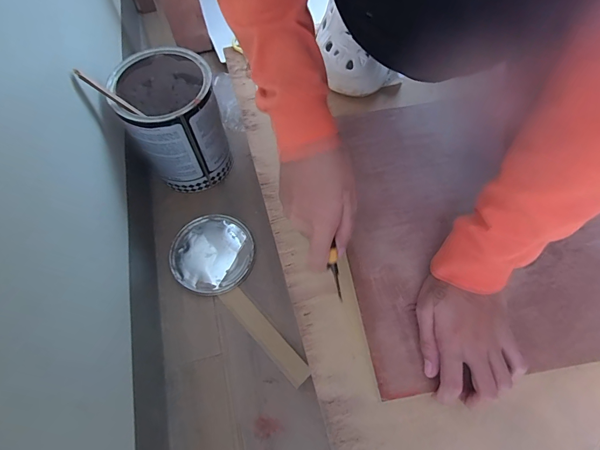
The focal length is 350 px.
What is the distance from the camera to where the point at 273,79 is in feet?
1.006

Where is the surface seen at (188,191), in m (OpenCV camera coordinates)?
(-0.221, -0.065, 0.697)

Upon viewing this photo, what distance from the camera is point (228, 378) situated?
0.557 meters

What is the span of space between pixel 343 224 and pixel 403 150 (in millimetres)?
187

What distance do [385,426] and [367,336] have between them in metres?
0.085

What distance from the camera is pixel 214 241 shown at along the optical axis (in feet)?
2.156

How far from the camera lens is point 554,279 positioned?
382 mm

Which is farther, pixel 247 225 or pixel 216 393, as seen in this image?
pixel 247 225

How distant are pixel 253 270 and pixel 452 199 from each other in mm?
353

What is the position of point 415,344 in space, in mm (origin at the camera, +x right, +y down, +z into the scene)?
(117, 121, 358)

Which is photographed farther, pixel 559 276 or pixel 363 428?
pixel 559 276

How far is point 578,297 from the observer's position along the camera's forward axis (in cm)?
37.3

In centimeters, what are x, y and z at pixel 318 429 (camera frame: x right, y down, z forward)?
(2.8, 30.5, 52.5)

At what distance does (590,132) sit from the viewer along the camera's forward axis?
0.209 meters

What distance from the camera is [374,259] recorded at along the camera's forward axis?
1.323ft

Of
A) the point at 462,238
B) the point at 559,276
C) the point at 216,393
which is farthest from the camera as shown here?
the point at 216,393

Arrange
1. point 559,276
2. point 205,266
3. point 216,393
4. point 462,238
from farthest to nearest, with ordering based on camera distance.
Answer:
point 205,266 → point 216,393 → point 559,276 → point 462,238

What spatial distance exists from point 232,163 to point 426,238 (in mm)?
446

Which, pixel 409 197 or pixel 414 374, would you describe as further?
pixel 409 197

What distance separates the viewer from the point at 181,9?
78.7cm

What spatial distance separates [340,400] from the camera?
0.355 meters

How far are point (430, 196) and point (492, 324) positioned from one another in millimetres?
163

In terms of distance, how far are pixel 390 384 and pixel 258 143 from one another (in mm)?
349
